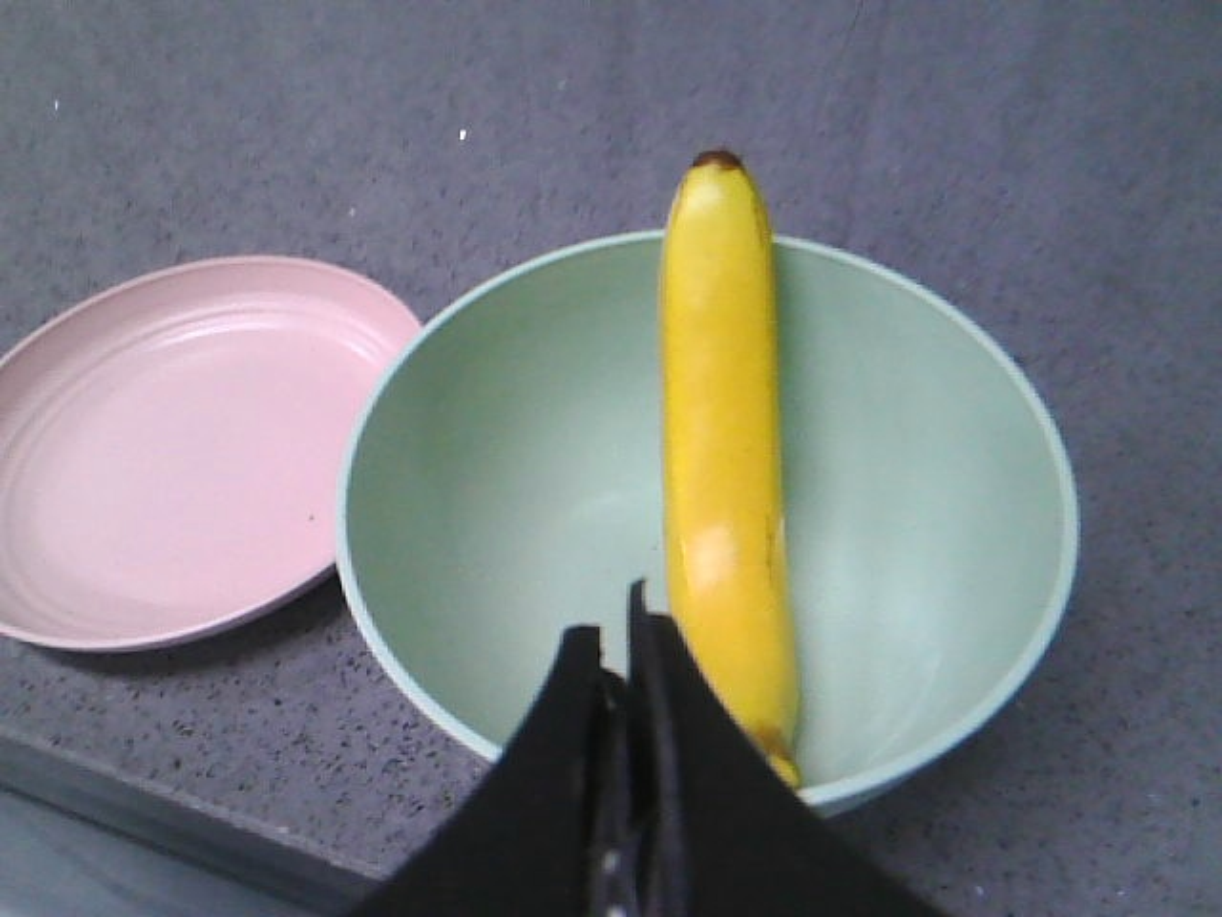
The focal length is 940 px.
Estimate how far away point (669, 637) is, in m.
0.109
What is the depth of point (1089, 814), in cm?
28.7
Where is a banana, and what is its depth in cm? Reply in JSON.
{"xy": [722, 505], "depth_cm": 29.4}
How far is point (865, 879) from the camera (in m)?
0.064
